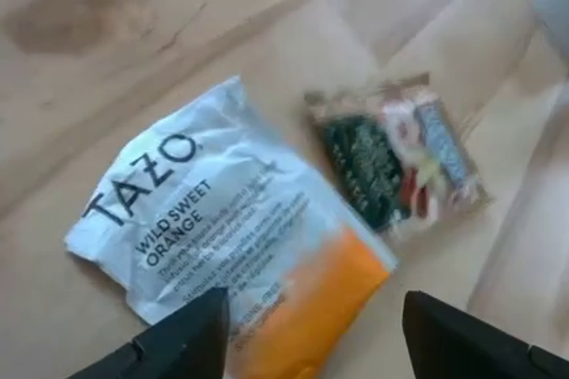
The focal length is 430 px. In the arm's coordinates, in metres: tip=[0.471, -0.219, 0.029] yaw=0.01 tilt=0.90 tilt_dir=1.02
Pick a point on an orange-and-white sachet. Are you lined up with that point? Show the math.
Orange-and-white sachet: pixel (233, 259)
Spot straight below the gripper: (304, 318)
Offset right in the image: about -0.022 m
Offset up in the image: about 0.014 m
Image right, in the arm's axes = (cos(yaw), sin(yaw)) = (cos(0.01), sin(0.01)) = (1.000, 0.010)
Image up, in the arm's axes = (-sin(yaw), cos(yaw)) = (-0.010, 1.000)
Move = offset right * image right + offset up * image up = -0.022 * (1.000, 0.010) + 0.014 * (-0.010, 1.000) = (-0.022, 0.014) m
New position = tip + move = (0.471, -0.219) + (-0.022, 0.014) = (0.449, -0.205) m
Distance to move = sqrt((-0.022)^2 + 0.014^2) = 0.026 m
Lined up (within 0.02 m)? 0.026 >= 0.02, so no
